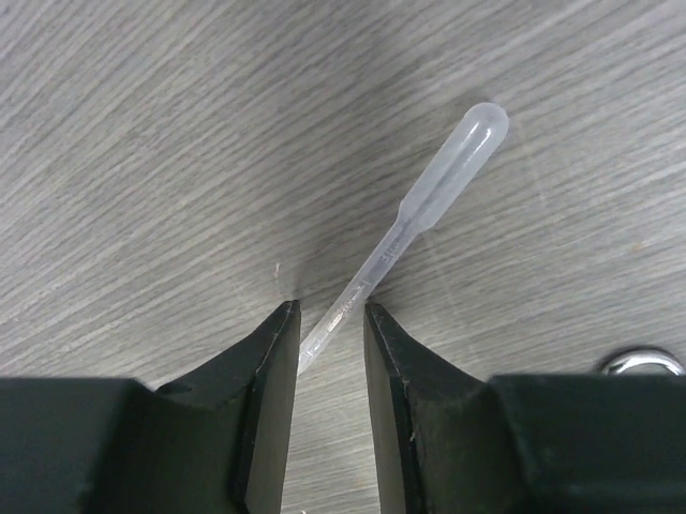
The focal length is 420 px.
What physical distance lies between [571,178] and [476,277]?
40 millimetres

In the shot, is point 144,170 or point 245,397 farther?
point 144,170

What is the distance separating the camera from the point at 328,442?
0.19 m

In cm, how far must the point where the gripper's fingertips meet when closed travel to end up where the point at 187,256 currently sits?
5.7

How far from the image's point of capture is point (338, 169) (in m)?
0.13

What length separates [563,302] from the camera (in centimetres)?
13.4

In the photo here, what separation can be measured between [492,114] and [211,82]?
0.265 feet

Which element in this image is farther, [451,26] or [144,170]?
[144,170]

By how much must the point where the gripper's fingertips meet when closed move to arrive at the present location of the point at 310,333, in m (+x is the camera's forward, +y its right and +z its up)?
(0.011, -0.008, -0.009)

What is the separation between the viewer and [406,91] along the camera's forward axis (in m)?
0.11

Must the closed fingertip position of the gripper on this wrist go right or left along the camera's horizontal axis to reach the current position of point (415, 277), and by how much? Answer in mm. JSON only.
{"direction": "right", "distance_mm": 28}

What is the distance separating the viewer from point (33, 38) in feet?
0.42

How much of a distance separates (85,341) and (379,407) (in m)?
0.16

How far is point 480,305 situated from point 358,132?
7.0 centimetres

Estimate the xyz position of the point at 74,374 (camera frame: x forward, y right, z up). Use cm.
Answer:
(20.1, -12.7, -5.4)

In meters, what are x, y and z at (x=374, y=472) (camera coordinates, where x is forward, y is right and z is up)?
(0.192, 0.017, -0.097)

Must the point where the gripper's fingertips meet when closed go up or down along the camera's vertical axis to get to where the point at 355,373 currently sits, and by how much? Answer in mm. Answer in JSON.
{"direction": "down", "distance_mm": 26}

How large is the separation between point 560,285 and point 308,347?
0.09 metres

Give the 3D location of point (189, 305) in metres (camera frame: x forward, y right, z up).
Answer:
(0.166, -0.058, -0.017)

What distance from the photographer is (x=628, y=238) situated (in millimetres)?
121

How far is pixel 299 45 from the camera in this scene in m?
0.11

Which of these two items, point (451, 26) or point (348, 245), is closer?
point (451, 26)

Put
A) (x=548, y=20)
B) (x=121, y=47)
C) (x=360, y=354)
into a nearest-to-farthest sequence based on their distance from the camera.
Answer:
(x=548, y=20) < (x=121, y=47) < (x=360, y=354)

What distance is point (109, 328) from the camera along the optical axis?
7.13 inches

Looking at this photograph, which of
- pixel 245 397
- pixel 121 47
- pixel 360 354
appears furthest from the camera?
pixel 360 354

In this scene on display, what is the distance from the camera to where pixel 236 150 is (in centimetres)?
13.2
